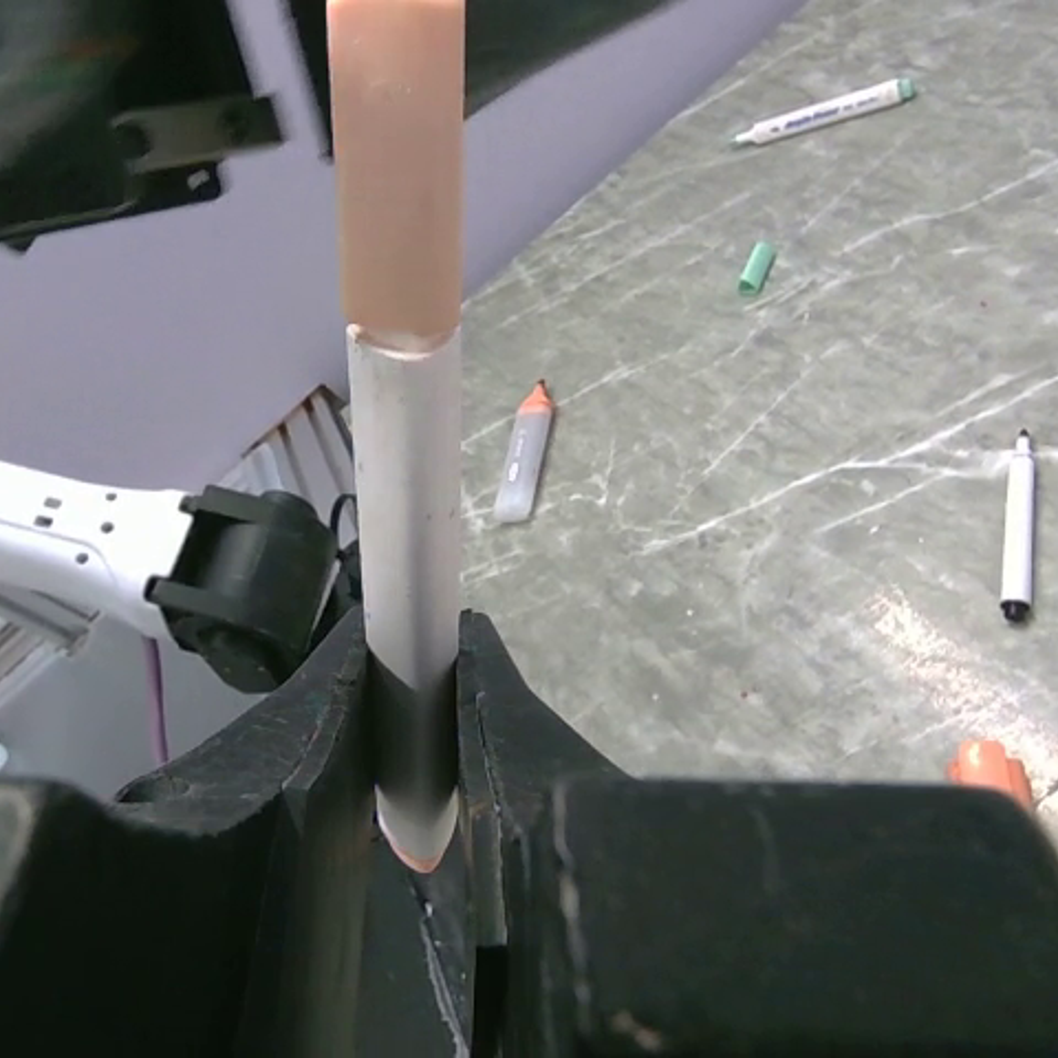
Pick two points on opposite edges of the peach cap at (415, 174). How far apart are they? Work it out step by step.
Actual span ≈ 1.2 cm
Opposite edges: (336, 174), (463, 174)
Span in pixels = 463 - 336 = 127 px
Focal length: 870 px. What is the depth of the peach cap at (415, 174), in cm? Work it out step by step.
Distance = focal length × actual span / span in pixels = 870 × 1.2 / 127 = 8.2 cm
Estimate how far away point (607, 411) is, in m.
0.521
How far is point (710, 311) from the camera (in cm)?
51.4
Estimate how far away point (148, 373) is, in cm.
66.5
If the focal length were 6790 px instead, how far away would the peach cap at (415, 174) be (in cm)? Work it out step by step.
Distance = focal length × actual span / span in pixels = 6790 × 1.2 / 127 = 64.2 cm
